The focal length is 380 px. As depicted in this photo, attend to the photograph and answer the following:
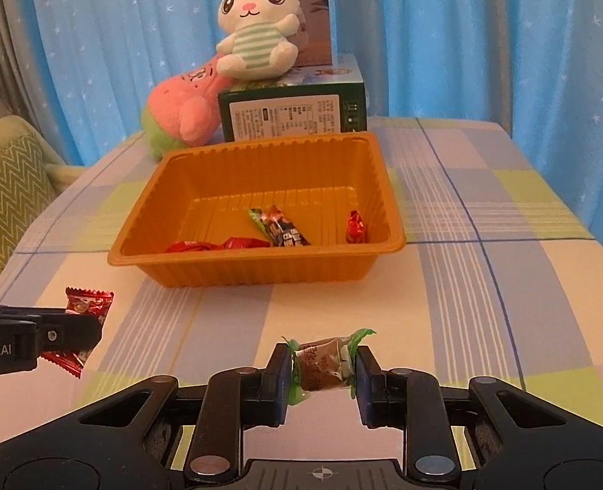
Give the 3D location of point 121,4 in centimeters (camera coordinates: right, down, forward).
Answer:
(-51.2, -67.6, 83.8)

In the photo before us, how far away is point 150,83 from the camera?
97.8 cm

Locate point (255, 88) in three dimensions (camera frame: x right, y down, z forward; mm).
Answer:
(-63, -211, 488)

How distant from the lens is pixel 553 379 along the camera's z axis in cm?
24.5

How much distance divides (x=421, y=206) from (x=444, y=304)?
157mm

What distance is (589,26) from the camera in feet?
1.637

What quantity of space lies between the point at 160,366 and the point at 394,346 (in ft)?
0.649

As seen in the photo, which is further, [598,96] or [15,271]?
[598,96]

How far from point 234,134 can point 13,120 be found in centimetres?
119.4

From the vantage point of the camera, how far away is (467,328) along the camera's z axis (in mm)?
301

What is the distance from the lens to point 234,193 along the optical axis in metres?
0.491

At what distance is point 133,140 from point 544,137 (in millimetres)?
899

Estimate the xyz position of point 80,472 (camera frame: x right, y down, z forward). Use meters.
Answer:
(-0.038, 0.037, 0.048)

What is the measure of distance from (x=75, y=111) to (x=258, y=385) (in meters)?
1.440

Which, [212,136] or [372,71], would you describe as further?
[372,71]

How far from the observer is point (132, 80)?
998 millimetres

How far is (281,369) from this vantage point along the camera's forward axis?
10.6 centimetres

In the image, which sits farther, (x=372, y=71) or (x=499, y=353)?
(x=372, y=71)

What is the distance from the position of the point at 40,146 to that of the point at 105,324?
122.8 centimetres

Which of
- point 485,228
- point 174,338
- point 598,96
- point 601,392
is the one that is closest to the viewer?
point 601,392

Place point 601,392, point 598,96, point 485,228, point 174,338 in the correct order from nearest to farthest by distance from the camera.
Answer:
point 601,392
point 174,338
point 485,228
point 598,96

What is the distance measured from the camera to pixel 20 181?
100.4cm

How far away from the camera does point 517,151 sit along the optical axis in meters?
0.559
